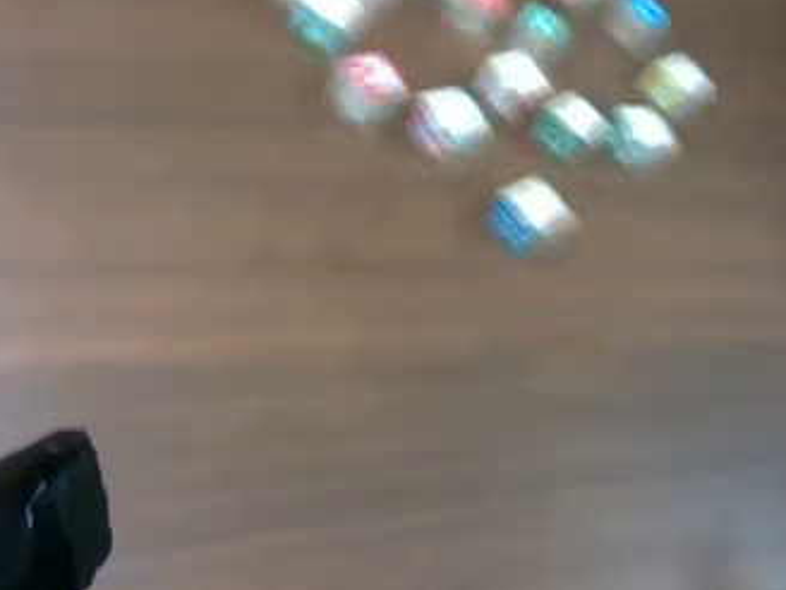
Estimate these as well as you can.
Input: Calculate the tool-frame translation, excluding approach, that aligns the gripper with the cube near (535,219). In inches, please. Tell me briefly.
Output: The gripper should go 1.3 in right and 5.7 in down.
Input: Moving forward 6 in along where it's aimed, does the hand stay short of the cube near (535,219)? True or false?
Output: true
